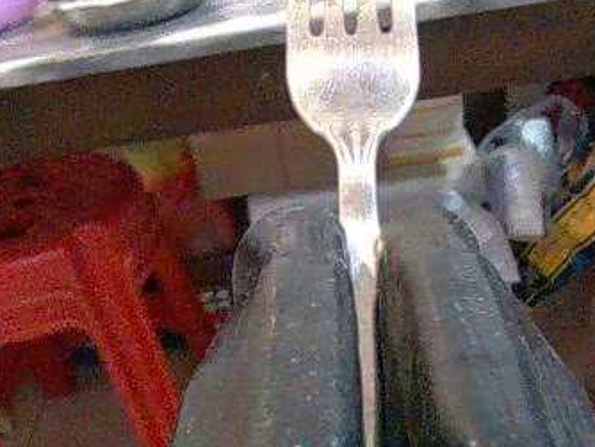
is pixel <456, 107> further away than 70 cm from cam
yes
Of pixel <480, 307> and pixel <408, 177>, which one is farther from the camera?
pixel <408, 177>
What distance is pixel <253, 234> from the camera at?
9.2 cm
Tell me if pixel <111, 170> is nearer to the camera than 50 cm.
no
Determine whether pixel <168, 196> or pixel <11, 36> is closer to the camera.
pixel <11, 36>
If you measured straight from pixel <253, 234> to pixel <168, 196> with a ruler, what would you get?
111.0 cm
